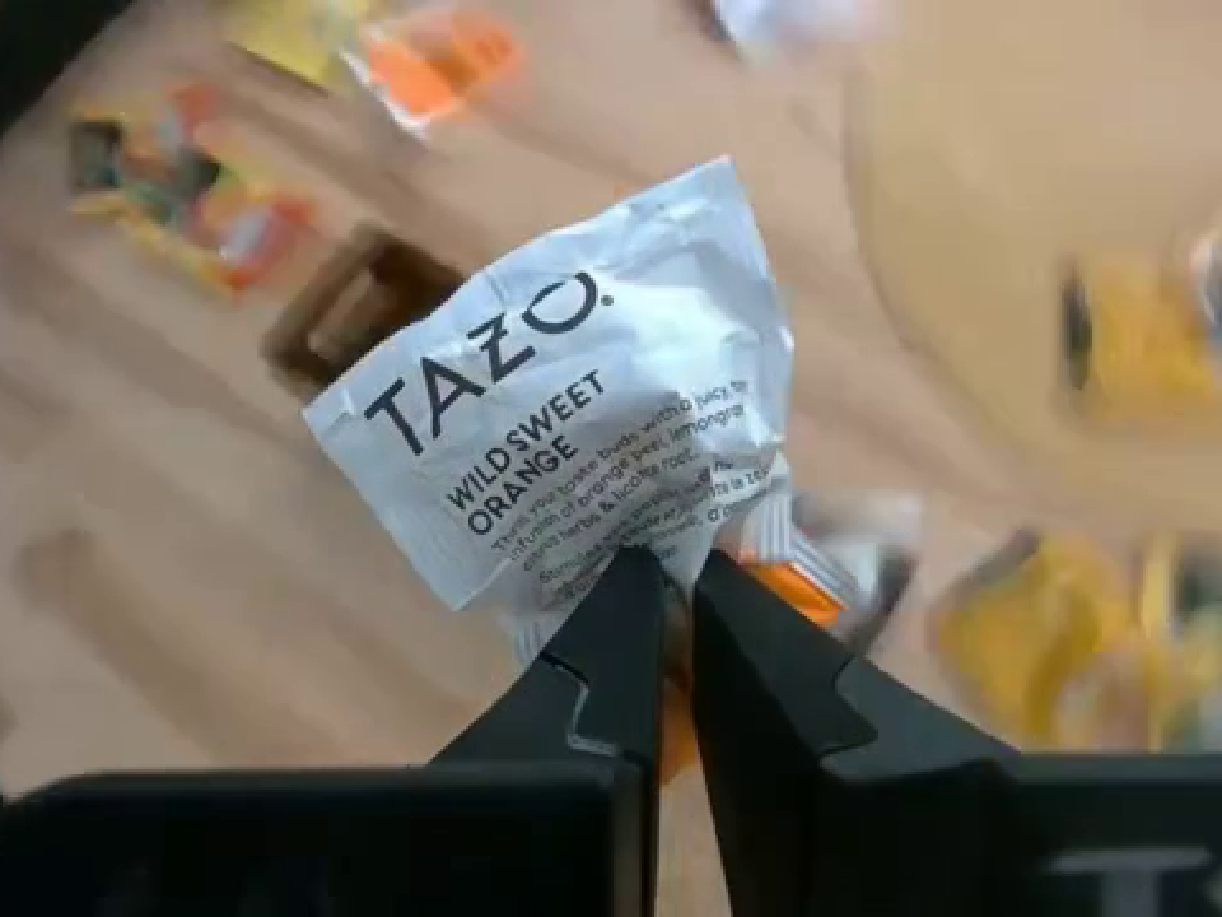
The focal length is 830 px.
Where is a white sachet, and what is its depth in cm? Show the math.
Pixel: (566, 406)
Edges: (381, 522), (788, 328)
Span in pixels = √((788 - 381)² + (522 - 328)²) = 451 px
Physical span ≈ 6.0 cm
Distance = focal length × physical span / span in pixels = 830 × 6.0 / 451 = 11.0 cm
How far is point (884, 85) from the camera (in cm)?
38.7
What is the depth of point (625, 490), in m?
0.10
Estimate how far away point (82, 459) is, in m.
0.38
